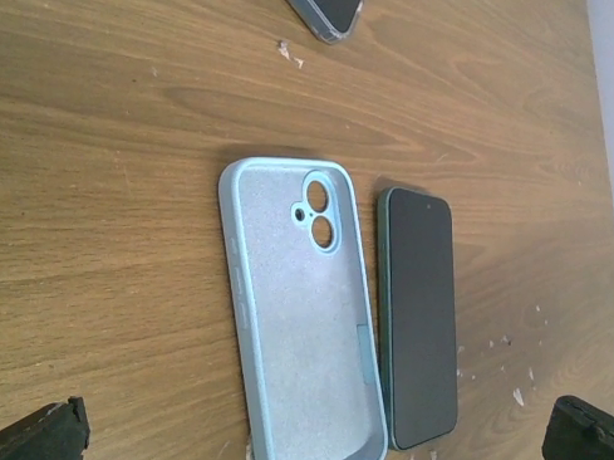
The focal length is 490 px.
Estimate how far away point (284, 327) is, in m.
0.21
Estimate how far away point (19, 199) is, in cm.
14.9
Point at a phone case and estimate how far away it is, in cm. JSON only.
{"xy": [301, 299], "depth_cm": 22.5}
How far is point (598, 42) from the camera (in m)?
0.75
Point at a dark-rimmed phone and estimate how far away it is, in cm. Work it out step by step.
Pixel: (416, 236)
Endpoints: (416, 191), (419, 443)
Span in pixels = sqrt((419 - 416)^2 + (443 - 191)^2) = 252 px
Physical span ≈ 14.6 cm
Depth = focal length * physical span / span in pixels = 490 * 14.6 / 252 = 28.4 cm
